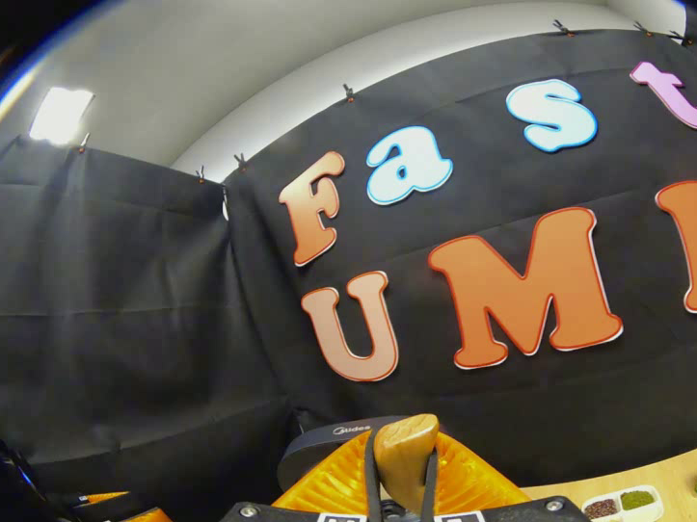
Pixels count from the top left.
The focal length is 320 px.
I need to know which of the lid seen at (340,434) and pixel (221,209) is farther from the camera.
pixel (221,209)
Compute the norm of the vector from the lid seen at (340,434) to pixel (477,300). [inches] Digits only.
17.8
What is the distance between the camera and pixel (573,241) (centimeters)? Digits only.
48.5
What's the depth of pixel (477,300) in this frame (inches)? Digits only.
23.4
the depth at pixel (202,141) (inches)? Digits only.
58.9
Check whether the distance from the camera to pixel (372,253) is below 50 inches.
yes
